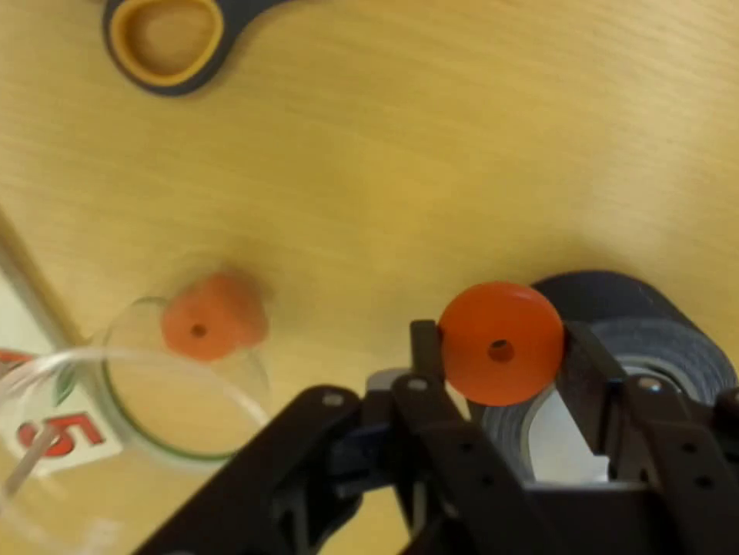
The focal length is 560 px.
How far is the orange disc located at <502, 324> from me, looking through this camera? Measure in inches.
6.1 in
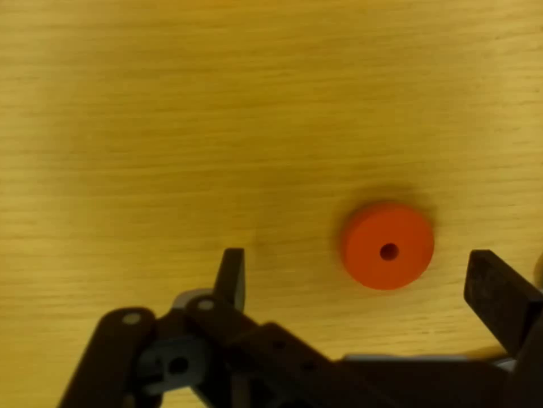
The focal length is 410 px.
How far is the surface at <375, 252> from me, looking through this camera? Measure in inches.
6.5 in
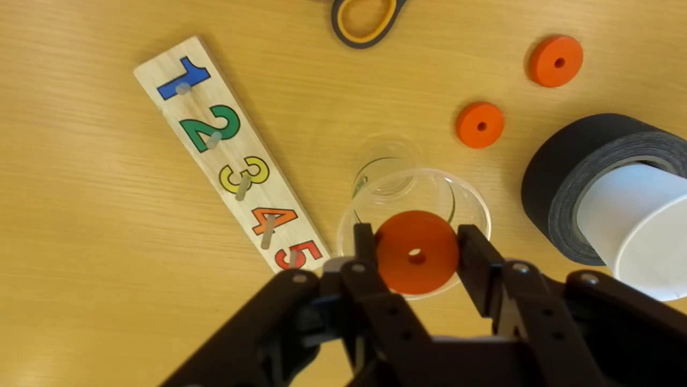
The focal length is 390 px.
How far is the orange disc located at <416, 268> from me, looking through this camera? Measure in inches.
6.5 in
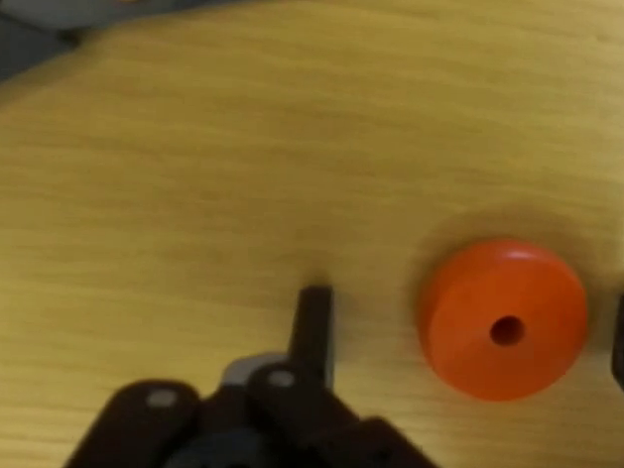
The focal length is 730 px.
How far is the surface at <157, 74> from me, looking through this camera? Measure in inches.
5.7 in
